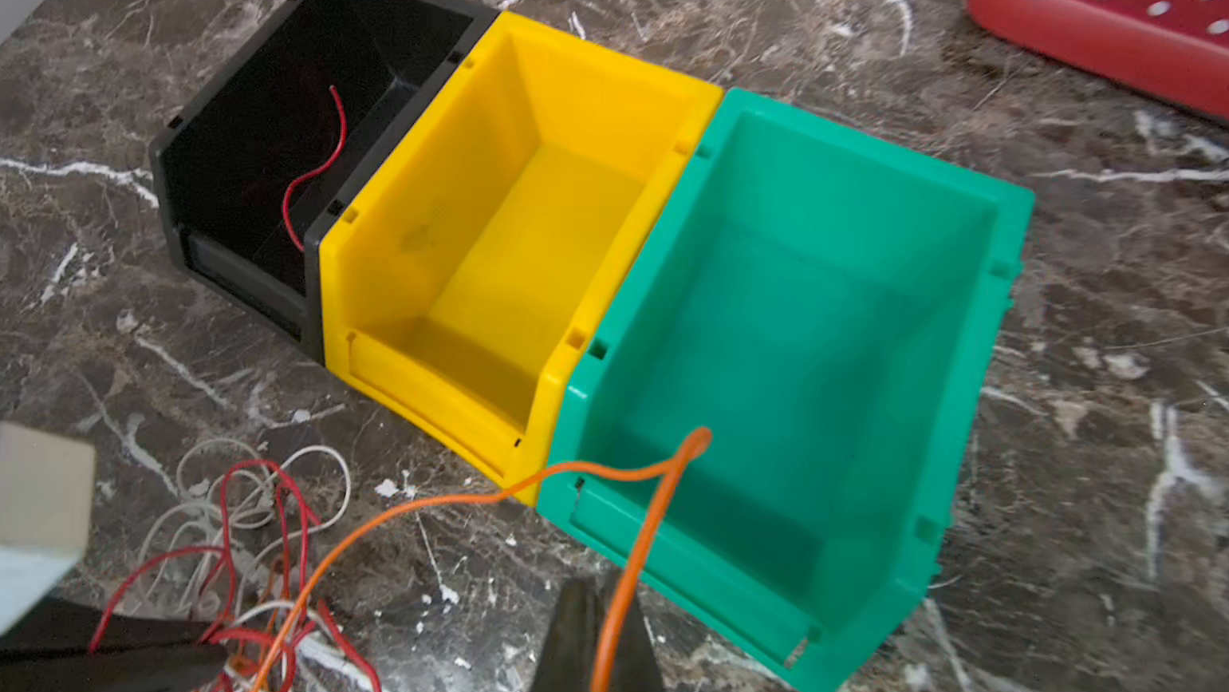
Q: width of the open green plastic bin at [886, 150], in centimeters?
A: 12.1 cm
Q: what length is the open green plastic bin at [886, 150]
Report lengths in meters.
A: 0.182 m
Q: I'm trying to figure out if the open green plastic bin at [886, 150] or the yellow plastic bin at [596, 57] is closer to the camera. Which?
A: The open green plastic bin
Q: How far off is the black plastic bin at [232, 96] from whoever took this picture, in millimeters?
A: 276 mm
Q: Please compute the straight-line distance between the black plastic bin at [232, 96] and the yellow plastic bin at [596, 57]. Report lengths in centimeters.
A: 19.1 cm
